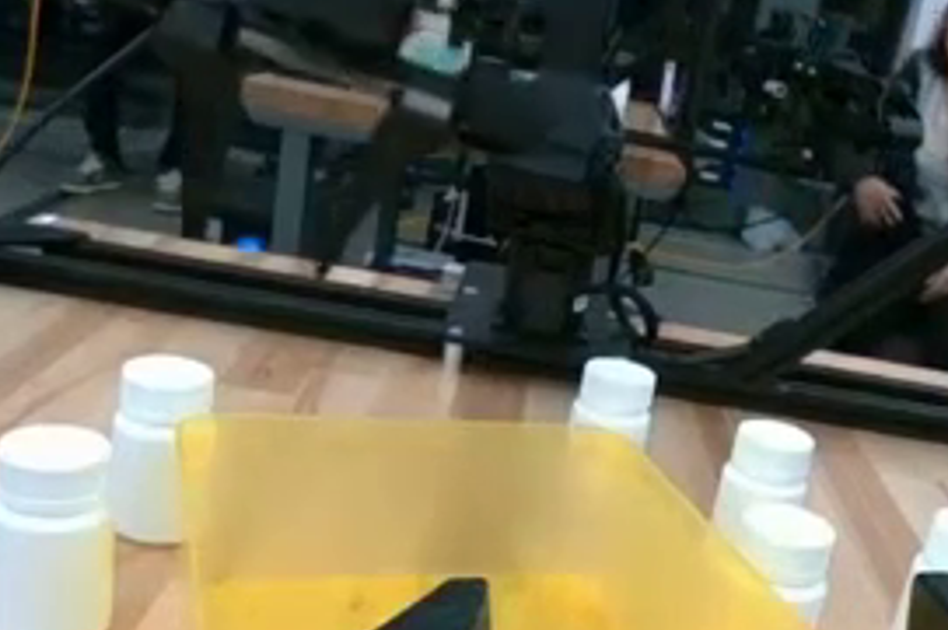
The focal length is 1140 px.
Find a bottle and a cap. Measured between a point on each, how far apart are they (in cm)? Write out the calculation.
Bottle: pixel (47, 509), depth ≈ 36.3 cm
Cap: pixel (162, 383), depth ≈ 44.7 cm
Difference across the image ≈ 4.4 cm
Depth difference = 44.7 - 36.3 = 8.4 cm
Distance = √(difference across the image² + depth difference²) = √(4.4² + 8.4²) = 9.5 cm
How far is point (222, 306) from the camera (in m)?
0.735
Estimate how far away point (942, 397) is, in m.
0.813
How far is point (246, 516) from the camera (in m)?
0.441
